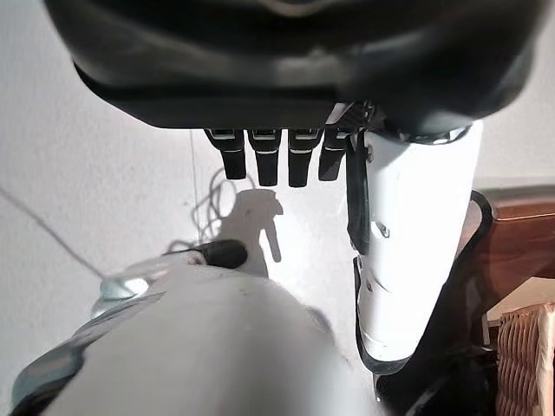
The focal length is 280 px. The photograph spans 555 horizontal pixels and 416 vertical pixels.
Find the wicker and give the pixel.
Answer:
(525, 359)

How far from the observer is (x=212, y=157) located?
25.15 inches
